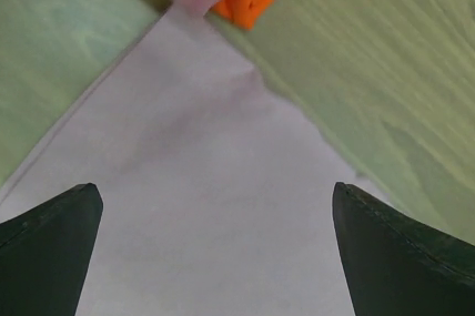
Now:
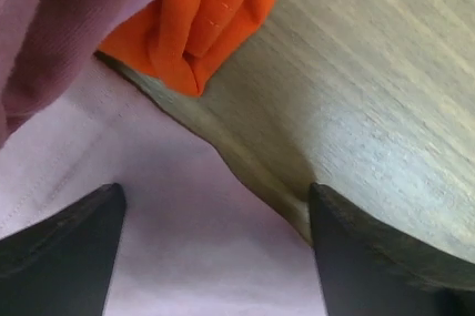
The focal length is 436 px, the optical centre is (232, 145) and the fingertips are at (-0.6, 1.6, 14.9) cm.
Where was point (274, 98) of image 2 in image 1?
[287, 35]
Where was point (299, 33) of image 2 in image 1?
out of view
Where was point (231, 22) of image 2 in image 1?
out of view
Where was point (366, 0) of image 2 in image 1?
out of view
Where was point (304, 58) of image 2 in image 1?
[302, 12]
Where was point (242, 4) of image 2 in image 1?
out of view
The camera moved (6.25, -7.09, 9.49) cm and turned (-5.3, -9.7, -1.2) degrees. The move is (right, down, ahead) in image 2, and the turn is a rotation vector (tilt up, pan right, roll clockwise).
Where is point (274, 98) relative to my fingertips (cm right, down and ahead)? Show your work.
In image 1: (287, 35)
Lens distortion: small
Without the rotation = (287, 35) rotated by (5.3, 9.7, 1.2) degrees = (370, -12)
Parallax in y = -12 − 98 = -110 px
Pixels from centre = -12 − 145 = -157 px
Depth = (focal length × move down − pixels from centre × move ahead) ÷ parallax = (436 × (-7.09) − (-157) × 9.49) ÷ (-110) = (-3091.24 − (-1489.93)) ÷ (-110) = -1601.31 ÷ (-110) = 14.6 cm
Right of the camera = (x − centre x) × depth ÷ focal length = (274 − 232) × 14.6 ÷ 436 = 1.4 cm
Down from the camera = (y − centre y) × depth ÷ focal length = (98 − 145) × 14.6 ÷ 436 = -1.6 cm
From the fingertips = (right, down, depth) − fingertips = (1.4, -1.6, 14.6) − (-0.6, 1.6, 14.9) = (2.0, -3.2, -0.3) cm
Between the fingers? no
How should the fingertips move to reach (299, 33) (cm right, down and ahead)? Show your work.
In image 1: out of view, so can't triangulate
Depth ≈ 14.0 cm
Right of the camera = (x − centre x) × depth ÷ focal length = (299 − 232) × 14.0 ÷ 436 = 2.2 cm
Down from the camera = (y − centre y) × depth ÷ focal length = (33 − 145) × 14.0 ÷ 436 = -3.6 cm
From the fingertips = (right, down, depth) − fingertips = (2.2, -3.6, 14.0) − (-0.6, 1.6, 14.9) = (2.8, -5.2, -0.9) cm
Between the fingers? no
